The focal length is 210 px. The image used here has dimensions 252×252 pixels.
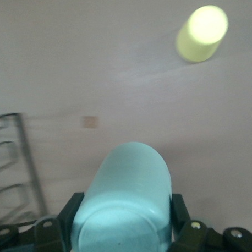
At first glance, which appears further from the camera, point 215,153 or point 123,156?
point 215,153

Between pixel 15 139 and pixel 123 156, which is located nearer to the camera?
pixel 123 156

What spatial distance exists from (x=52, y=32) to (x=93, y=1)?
9.9 cm

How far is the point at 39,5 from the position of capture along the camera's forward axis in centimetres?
42.0

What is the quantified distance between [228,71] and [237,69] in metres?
0.018

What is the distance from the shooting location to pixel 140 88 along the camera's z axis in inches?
16.10

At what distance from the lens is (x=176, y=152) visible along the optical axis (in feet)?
1.346

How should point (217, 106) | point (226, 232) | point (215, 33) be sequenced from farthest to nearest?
point (217, 106) → point (215, 33) → point (226, 232)

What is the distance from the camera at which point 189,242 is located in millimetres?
96

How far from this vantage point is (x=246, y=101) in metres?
0.385

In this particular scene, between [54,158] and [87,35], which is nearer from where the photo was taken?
[87,35]

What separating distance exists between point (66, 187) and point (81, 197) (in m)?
0.319

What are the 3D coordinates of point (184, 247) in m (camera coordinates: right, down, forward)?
(0.025, 0.052, 0.088)

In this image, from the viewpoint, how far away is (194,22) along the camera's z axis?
1.025 ft

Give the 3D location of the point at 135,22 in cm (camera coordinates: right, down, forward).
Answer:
(1.8, -19.5, 40.0)

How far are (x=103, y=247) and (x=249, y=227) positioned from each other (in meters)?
0.409

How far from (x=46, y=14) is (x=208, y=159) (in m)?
0.421

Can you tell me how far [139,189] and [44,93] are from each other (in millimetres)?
366

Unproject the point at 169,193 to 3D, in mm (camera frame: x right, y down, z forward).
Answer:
(30, 47, 146)

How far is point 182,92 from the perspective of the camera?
399mm

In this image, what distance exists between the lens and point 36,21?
0.423m

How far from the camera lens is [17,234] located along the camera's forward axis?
0.363ft

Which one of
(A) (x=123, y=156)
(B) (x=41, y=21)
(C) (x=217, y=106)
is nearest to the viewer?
(A) (x=123, y=156)
